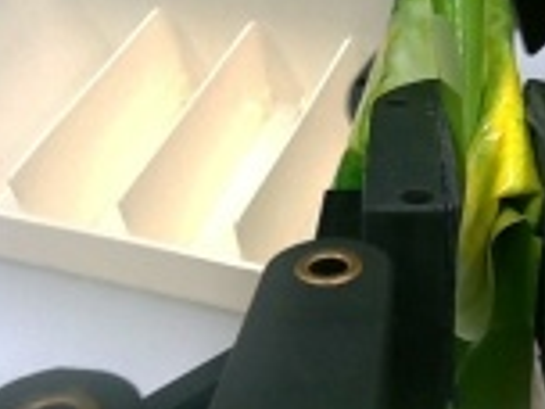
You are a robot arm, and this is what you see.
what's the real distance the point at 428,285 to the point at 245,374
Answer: 2.6 centimetres
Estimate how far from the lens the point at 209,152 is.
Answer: 37.8 centimetres
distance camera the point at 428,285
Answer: 8.3 centimetres
